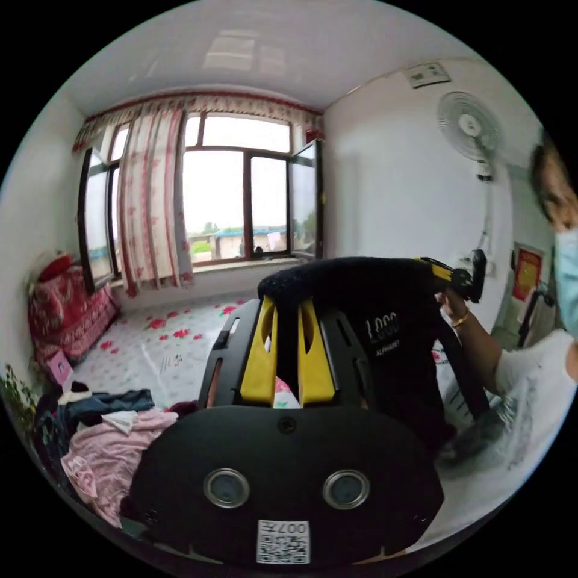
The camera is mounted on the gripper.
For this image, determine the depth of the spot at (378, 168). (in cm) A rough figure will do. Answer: It's roughly 115 cm from the lens.
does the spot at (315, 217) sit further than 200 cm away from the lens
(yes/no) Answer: No
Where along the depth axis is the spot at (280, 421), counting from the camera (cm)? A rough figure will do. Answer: 5 cm or so.
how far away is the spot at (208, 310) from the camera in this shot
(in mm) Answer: Looks like 1539 mm.
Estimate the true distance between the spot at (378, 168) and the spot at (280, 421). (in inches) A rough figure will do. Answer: I get 70 in.
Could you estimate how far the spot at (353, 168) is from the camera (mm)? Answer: I'd estimate 1369 mm.
